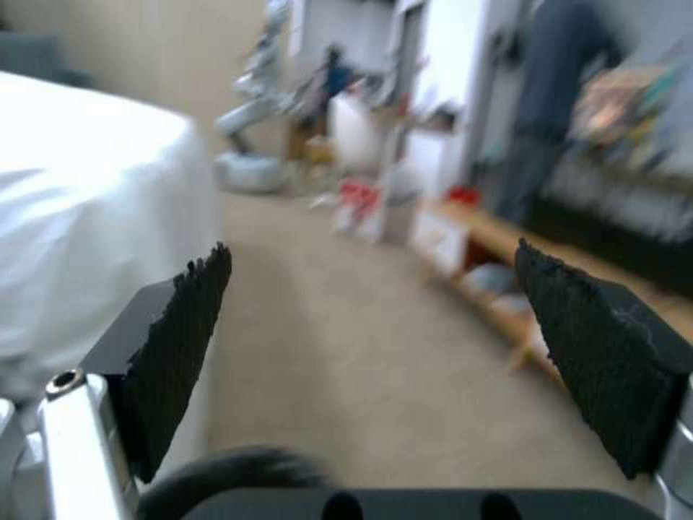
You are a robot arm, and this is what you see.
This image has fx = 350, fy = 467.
(1) farther from camera: the surface at column 356, row 38 or the surface at column 238, row 399?
Solution: Of the surface at column 356, row 38 and the surface at column 238, row 399, the one with the larger depth is the surface at column 356, row 38.
(2) Which is closer to the camera if you compare the surface at column 166, row 58 and the surface at column 29, row 121?
Solution: Between the surface at column 166, row 58 and the surface at column 29, row 121, the one more in the foreground is the surface at column 29, row 121.
(3) Tell me which of the surface at column 165, row 263 and the surface at column 204, row 76 is more distant from the lens.
Solution: Looking at the surface at column 165, row 263 and the surface at column 204, row 76, the one further back is the surface at column 204, row 76.
(4) how far away is the surface at column 396, row 425 from the camera in this shot
Answer in metres.
Solution: The range from the camera to the surface at column 396, row 425 is 1.078 m.
(5) The surface at column 165, row 263 to the surface at column 396, row 425, how far (metres)?
Solution: The distance separating the surface at column 165, row 263 and the surface at column 396, row 425 is roughly 0.751 m.
